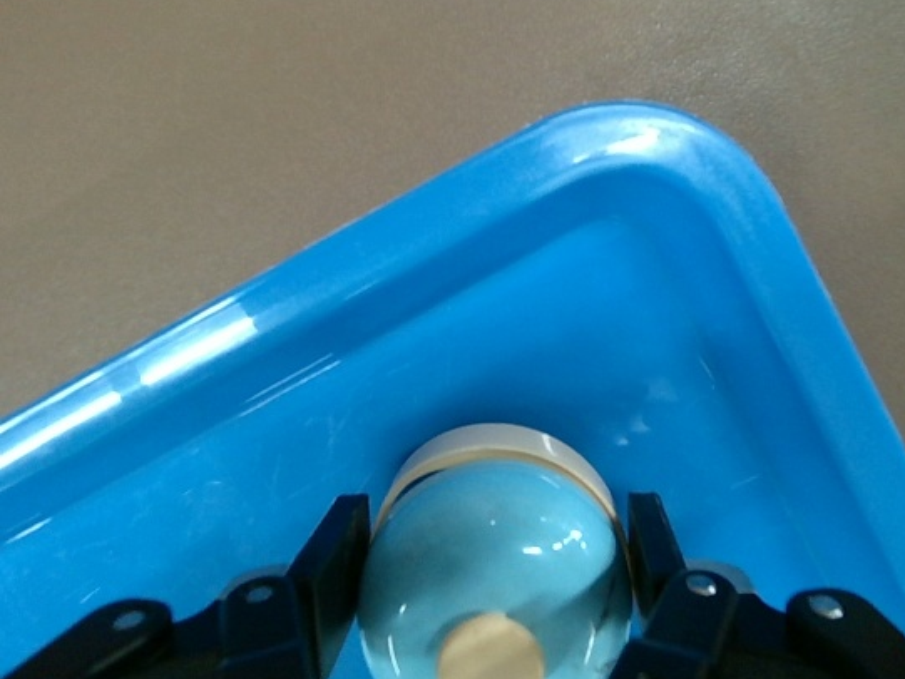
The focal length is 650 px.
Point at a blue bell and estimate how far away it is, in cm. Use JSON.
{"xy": [494, 552], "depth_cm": 12.2}
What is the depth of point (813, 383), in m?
0.135
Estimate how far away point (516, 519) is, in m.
0.125
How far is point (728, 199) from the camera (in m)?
0.132
